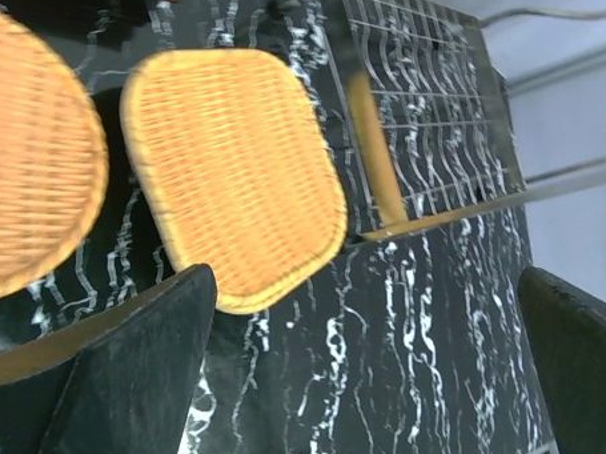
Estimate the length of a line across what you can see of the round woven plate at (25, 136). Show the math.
True span ≈ 15.6 cm
Edge pixels: (27, 29), (27, 284)
Span in pixels = 284 - 29 = 255 px
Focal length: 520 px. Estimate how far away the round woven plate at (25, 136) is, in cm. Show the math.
Distance from the camera = focal length * true span / span in pixels = 520 * 15.6 / 255 = 31.8 cm
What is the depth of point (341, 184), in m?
0.573
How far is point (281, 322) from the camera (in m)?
0.463
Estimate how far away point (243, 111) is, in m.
0.445
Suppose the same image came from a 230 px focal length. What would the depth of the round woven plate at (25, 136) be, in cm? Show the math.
Distance from the camera = focal length * true span / span in pixels = 230 * 15.6 / 255 = 14.1 cm
